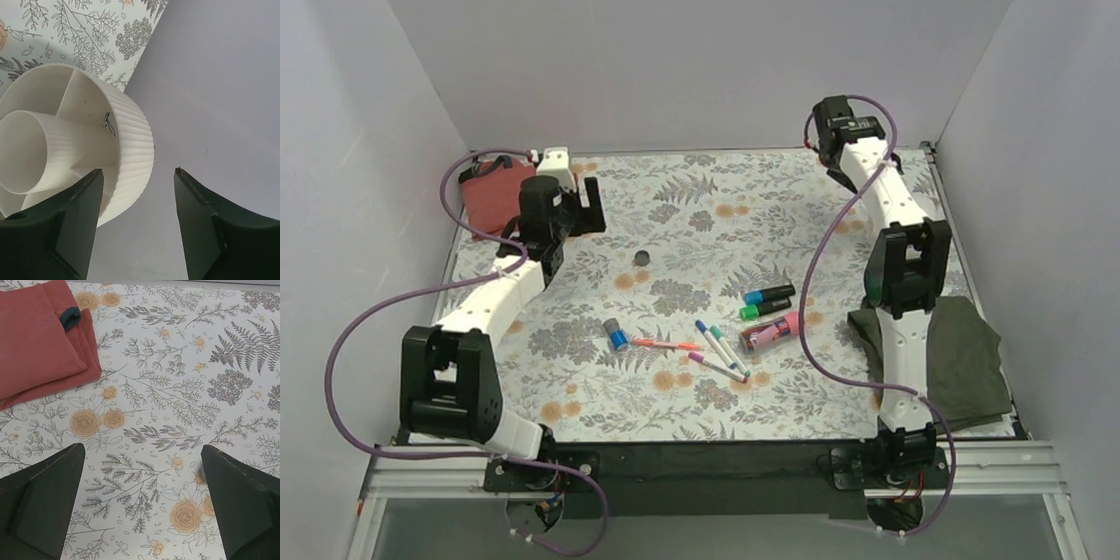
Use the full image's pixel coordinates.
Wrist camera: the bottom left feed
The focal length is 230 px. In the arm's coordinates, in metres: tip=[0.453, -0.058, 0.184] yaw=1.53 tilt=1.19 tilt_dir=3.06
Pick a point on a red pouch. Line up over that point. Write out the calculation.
Red pouch: at (15, 338)
Going straight down, the gripper lands at: (131, 473)
Gap right in the picture: about -0.162 m
Gap up in the picture: about 0.173 m
Picture right, in the arm's axes = (cos(yaw), sin(yaw)) = (cos(1.53), sin(1.53)) = (0.041, 0.999)
Picture up, in the arm's axes = (-sin(yaw), cos(yaw)) = (-0.999, 0.041)
Move = gap right * picture right + gap up * picture up = -0.162 * (0.041, 0.999) + 0.173 * (-0.999, 0.041) = (-0.179, -0.155) m
New position = tip + move = (0.453, -0.058) + (-0.179, -0.155) = (0.274, -0.213) m
Distance to move = sqrt((-0.179)^2 + (-0.155)^2) = 0.237 m
Lined up before moving (within 0.02 m)? 0.237 >= 0.02, so no
